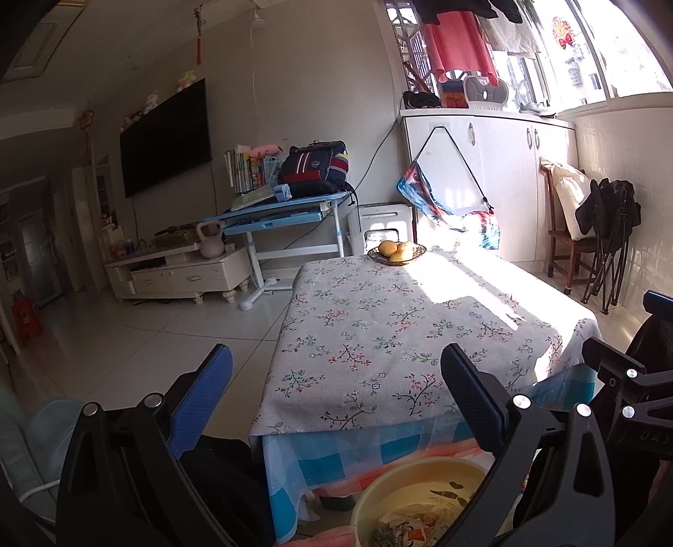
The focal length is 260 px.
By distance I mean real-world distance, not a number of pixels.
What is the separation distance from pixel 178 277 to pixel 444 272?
1732mm

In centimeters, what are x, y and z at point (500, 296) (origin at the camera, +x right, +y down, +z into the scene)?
(28.8, 3.9, 38.7)

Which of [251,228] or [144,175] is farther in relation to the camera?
[144,175]

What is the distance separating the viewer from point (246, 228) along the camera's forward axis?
1309 millimetres

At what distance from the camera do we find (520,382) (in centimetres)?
24.0

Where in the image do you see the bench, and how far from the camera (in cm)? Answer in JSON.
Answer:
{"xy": [379, 337], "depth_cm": 35.0}

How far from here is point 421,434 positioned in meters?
0.280

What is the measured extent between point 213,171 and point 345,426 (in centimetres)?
194.1

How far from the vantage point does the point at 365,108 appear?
4.548 ft

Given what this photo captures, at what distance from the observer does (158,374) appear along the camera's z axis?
962 mm

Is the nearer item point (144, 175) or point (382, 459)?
point (382, 459)

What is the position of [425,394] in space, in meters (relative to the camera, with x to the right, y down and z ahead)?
(0.097, 0.130, 0.247)

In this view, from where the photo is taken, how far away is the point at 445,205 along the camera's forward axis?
1.292 m

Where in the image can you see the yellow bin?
(421, 497)

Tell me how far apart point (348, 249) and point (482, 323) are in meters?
1.251

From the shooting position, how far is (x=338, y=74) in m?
1.318

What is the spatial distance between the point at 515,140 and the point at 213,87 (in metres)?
2.072

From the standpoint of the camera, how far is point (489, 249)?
129.0 centimetres

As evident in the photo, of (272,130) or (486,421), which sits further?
(272,130)
